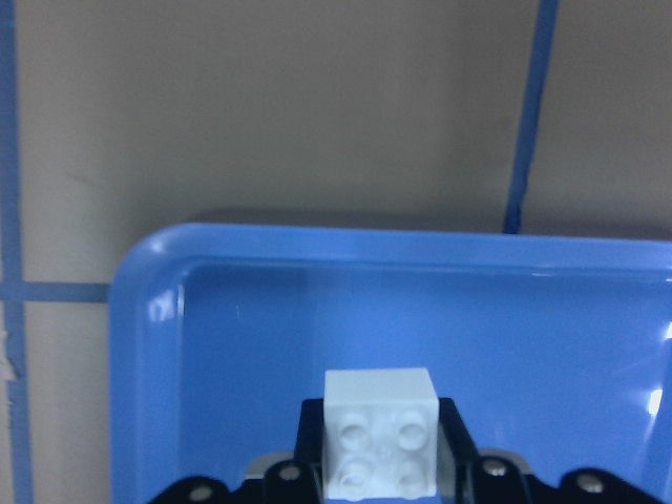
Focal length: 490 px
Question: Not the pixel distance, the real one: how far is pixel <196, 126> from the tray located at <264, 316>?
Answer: Taking depth into account, pixel <196, 126> and the tray located at <264, 316> are 9.6 cm apart.

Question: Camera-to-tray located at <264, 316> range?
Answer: The estimated depth of the tray located at <264, 316> from the camera is 24.3 cm.

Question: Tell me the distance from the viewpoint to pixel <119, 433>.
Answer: The distance between the lens and pixel <119, 433> is 21.7 cm.

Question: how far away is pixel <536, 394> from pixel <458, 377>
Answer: The real-world distance between pixel <458, 377> and pixel <536, 394> is approximately 4.7 cm.

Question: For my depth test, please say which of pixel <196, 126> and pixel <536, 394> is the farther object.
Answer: Looking at pixel <196, 126> and pixel <536, 394>, the one further back is pixel <536, 394>.

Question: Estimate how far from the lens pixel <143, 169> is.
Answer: By my estimate, pixel <143, 169> is 22.4 cm from the camera.

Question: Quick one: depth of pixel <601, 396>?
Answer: The distance between the lens and pixel <601, 396> is 27.3 cm.

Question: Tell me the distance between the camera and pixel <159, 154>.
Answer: From the lens, pixel <159, 154> is about 22.4 cm away.

